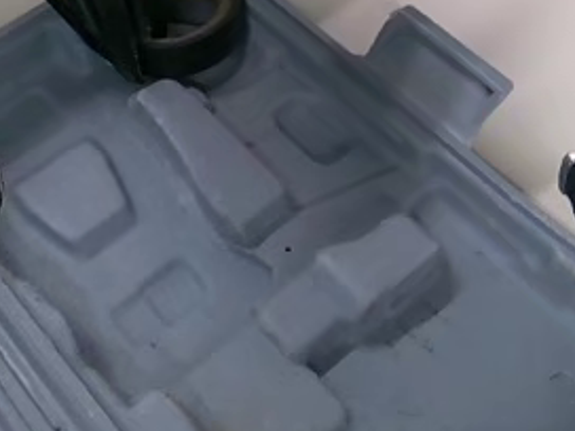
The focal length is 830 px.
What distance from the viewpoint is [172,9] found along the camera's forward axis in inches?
9.78

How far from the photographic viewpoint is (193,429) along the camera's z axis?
0.645ft

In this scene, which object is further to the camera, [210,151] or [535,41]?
[535,41]

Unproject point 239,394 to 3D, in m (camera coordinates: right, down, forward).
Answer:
(-0.012, 0.043, 0.207)

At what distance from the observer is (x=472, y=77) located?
0.230 metres

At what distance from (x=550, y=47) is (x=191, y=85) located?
11.8cm

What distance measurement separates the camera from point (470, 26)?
27.6 centimetres

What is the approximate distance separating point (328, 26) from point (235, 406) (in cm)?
13.1

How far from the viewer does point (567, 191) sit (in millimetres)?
105

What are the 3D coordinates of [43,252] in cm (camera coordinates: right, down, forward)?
(-6.6, 1.0, 22.2)

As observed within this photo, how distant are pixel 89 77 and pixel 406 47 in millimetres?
97

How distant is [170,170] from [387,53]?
0.072 metres

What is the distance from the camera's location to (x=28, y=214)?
0.745 ft

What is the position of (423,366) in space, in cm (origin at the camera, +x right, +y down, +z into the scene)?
(3.3, 3.7, 21.4)

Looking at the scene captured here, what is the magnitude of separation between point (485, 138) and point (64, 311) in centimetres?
13.3

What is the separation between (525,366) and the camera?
0.215 meters

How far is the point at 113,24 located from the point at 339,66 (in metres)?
0.068

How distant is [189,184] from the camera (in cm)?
23.3

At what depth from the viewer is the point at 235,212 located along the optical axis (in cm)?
22.5

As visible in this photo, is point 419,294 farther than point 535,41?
No
